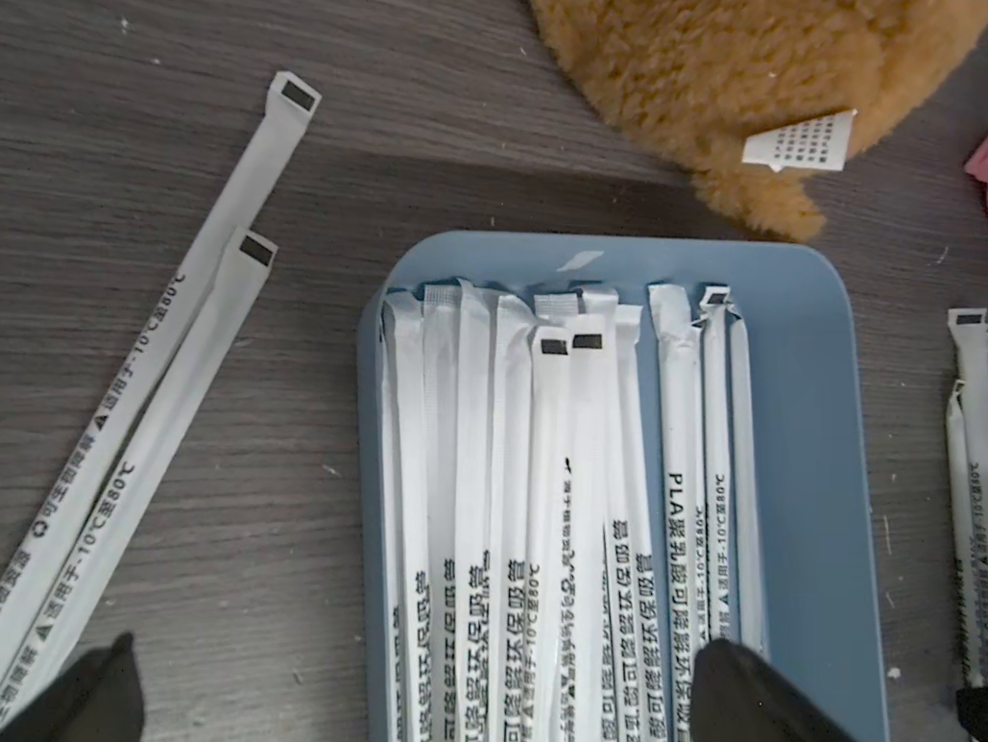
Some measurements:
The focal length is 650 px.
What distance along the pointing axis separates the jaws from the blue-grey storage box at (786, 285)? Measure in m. 0.163 m
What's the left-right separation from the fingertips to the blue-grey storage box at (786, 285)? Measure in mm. Right: 147 mm
